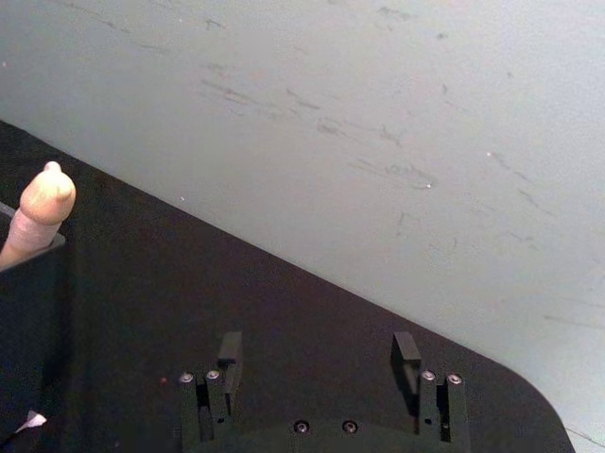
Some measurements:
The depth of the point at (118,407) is 0.250 m.
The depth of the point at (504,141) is 0.348 m.
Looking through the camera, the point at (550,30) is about 0.308 m away.
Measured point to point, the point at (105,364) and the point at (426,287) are 0.328 m apart.
